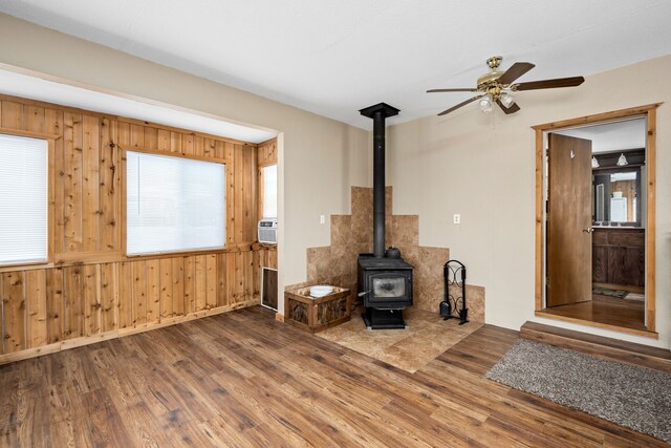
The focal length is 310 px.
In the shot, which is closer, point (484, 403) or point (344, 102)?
point (484, 403)

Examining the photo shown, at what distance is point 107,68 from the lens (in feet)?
8.04

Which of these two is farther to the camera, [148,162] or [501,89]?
[148,162]

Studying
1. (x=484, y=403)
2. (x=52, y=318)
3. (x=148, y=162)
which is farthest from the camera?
(x=148, y=162)

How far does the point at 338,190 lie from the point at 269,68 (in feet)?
6.24

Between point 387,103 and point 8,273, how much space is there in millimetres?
4232

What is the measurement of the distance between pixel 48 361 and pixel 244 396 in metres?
2.04

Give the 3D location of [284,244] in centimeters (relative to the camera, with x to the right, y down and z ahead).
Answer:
(-63, 26, 376)

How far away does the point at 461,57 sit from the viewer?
2.67 meters

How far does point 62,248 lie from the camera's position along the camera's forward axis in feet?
10.1

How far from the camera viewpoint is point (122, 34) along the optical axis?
7.56 feet

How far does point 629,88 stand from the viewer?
9.23ft

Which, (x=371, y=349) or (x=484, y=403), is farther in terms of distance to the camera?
(x=371, y=349)

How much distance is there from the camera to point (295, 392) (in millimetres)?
2229

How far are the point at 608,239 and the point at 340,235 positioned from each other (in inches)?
178

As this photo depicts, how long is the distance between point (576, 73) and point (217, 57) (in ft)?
11.2

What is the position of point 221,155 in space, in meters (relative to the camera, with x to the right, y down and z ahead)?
(-1.62, -0.97, 4.35)

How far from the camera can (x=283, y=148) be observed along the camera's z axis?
3.73 meters

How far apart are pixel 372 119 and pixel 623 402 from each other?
3.63 metres

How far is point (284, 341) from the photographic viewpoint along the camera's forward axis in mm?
3178

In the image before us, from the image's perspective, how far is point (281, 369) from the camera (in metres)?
2.57

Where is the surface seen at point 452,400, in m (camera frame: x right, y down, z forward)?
(0.81, 1.22, 2.13)

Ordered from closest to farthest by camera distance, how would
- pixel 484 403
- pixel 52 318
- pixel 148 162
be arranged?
pixel 484 403
pixel 52 318
pixel 148 162
